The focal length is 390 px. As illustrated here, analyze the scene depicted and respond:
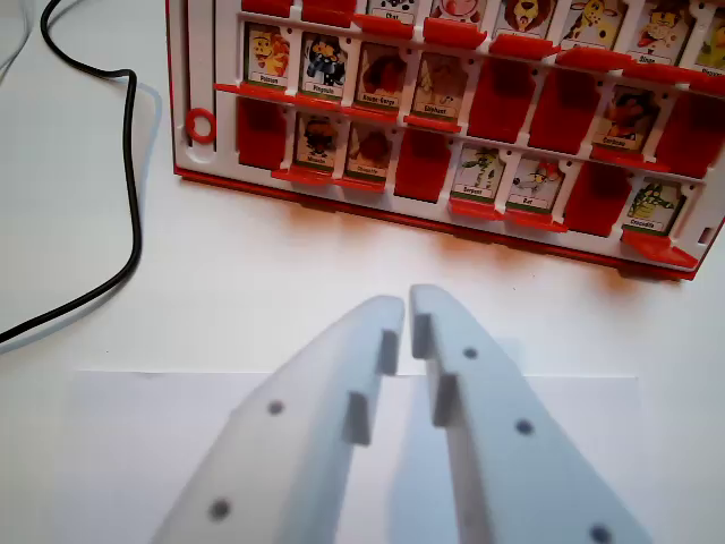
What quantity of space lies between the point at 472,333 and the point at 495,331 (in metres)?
0.141

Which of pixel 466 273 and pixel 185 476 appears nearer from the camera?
pixel 185 476

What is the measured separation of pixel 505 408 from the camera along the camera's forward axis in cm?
6.6

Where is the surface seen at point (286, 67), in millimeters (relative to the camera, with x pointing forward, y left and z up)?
(214, 44, 106)

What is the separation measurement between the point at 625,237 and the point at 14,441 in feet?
1.078

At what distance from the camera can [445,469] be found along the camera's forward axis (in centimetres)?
18.6

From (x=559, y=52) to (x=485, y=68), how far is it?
0.033 meters

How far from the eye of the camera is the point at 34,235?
9.20 inches

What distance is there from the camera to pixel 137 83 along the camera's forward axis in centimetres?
28.5

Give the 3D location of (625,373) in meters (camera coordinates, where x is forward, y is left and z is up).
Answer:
(0.208, -0.137, -0.060)

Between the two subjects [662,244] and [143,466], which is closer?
[143,466]

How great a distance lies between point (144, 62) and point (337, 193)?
0.194 metres

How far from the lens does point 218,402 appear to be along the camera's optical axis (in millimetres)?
199

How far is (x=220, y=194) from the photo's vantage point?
9.80 inches

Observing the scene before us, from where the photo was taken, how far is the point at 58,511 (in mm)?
175

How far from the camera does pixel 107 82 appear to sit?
286mm

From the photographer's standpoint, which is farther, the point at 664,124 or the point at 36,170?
the point at 36,170

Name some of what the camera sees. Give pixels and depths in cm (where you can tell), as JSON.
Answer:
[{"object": "red flap-board game", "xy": [204, 68], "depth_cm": 21.5}, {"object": "black cable", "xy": [130, 168]}, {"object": "pale sheet", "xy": [113, 453], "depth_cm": 18.7}, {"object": "red ring", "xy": [201, 125]}]
